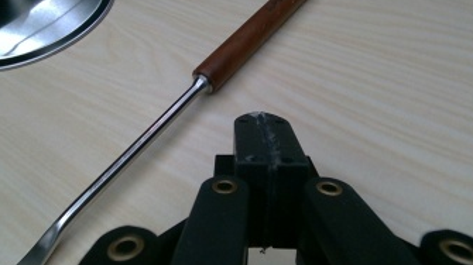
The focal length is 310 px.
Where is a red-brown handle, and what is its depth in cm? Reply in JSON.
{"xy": [233, 52], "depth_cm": 18.2}
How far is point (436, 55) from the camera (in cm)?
19.1
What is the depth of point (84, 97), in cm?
18.6
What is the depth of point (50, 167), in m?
0.160
